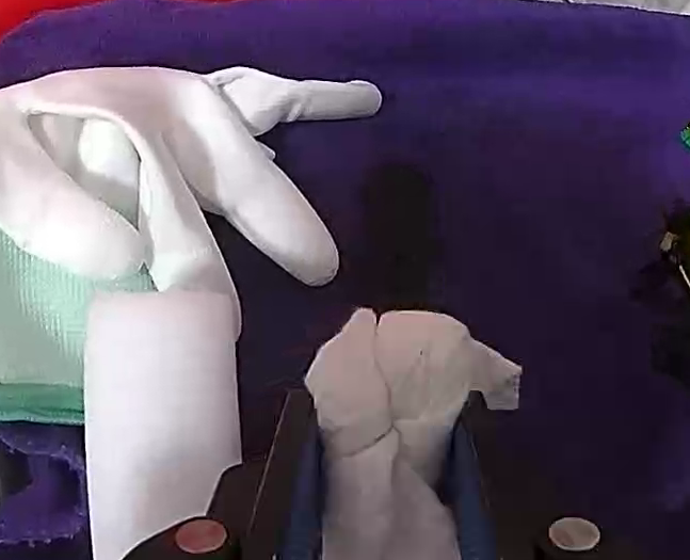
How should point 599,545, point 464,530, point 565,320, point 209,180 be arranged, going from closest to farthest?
point 599,545
point 464,530
point 209,180
point 565,320

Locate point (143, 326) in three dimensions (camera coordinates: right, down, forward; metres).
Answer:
(-0.038, 0.009, 0.120)

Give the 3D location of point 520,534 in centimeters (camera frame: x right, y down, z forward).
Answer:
(2.3, 3.4, 8.0)

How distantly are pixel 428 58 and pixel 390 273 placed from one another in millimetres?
84

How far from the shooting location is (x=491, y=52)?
0.761 feet

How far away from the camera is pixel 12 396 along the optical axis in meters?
0.14

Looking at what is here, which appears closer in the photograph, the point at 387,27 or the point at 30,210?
the point at 30,210

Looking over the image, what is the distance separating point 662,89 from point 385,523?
23.1 cm

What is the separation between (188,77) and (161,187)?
0.04 m

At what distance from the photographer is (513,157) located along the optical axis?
0.23 meters

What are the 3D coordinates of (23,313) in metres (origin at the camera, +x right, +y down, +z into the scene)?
(-0.077, 0.009, 0.145)

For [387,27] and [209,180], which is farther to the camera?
[387,27]

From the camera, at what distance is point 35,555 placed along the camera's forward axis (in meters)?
0.12

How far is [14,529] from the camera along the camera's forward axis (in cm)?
12.4

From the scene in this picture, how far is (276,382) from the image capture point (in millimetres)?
181

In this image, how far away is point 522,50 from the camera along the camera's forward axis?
0.769 ft

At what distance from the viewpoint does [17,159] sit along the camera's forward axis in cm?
14.8

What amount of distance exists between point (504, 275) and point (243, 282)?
0.272 ft

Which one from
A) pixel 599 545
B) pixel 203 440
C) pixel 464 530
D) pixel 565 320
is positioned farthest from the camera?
pixel 565 320

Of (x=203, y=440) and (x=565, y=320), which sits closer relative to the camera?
(x=203, y=440)

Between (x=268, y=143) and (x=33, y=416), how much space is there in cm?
11.7

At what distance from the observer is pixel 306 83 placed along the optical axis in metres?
0.20

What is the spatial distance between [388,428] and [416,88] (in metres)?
0.16
